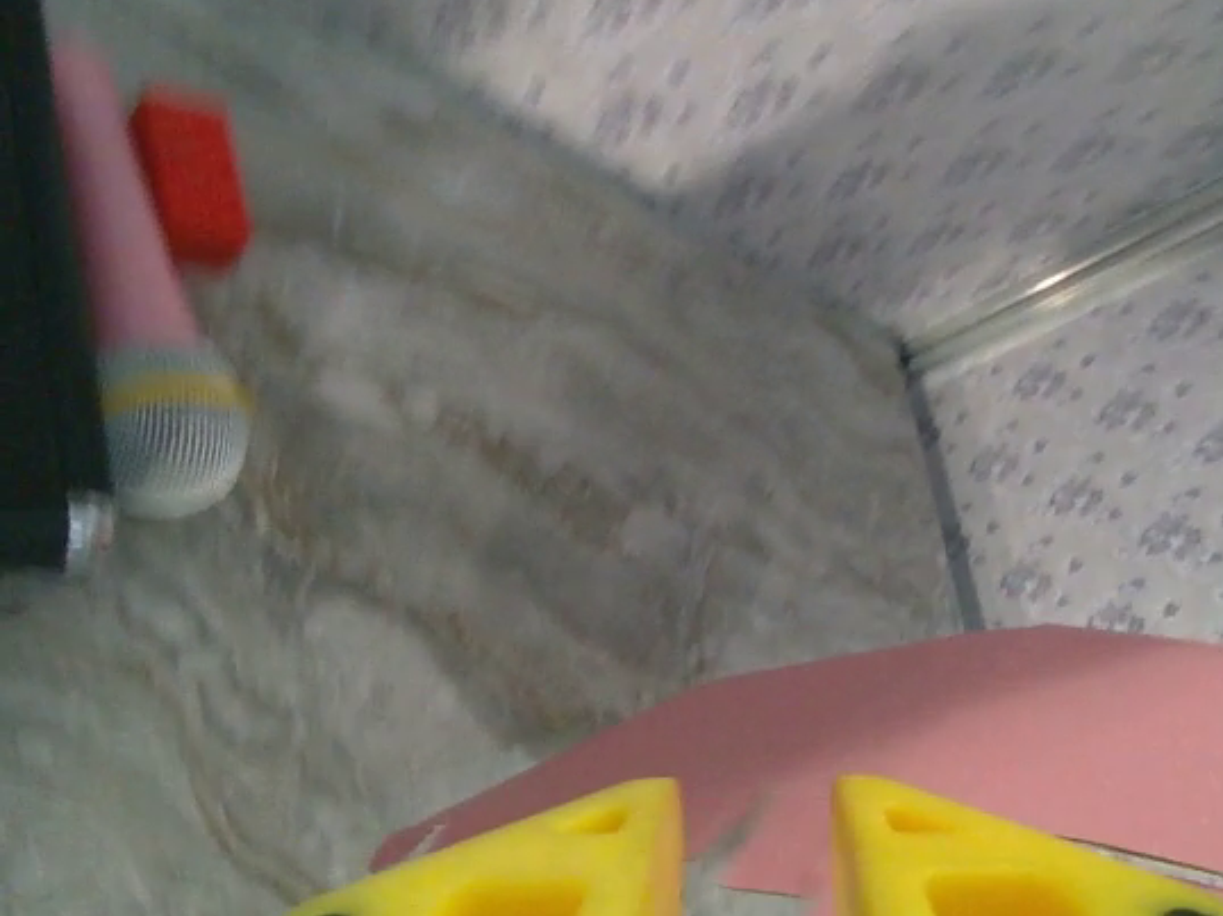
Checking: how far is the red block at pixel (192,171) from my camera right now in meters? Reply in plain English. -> Somewhere near 0.331m.
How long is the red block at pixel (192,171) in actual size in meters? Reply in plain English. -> That's around 0.068m.
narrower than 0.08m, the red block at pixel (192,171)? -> yes
